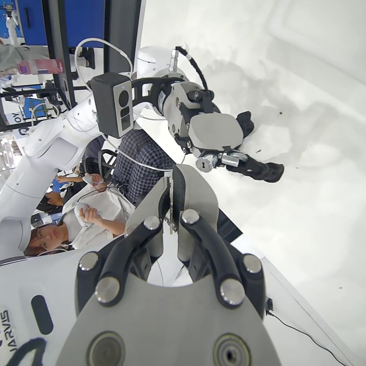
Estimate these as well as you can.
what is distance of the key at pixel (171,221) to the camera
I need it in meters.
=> 0.121 meters
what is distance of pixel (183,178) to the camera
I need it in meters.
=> 0.108 meters
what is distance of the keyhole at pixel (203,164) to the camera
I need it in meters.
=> 0.168 meters
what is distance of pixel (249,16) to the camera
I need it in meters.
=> 0.265 meters
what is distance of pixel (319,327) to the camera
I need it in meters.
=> 1.074 meters
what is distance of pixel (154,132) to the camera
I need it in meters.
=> 0.588 meters
